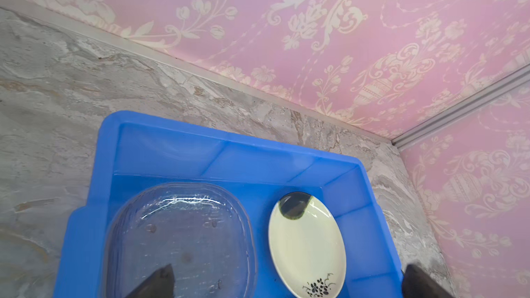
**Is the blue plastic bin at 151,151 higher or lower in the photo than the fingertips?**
In the photo, the blue plastic bin at 151,151 appears higher than the fingertips.

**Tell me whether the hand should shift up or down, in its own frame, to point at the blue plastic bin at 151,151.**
Shift down.

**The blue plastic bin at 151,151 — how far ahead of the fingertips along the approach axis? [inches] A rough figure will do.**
6 in along the approach axis.

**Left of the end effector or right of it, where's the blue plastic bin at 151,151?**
Should be left.

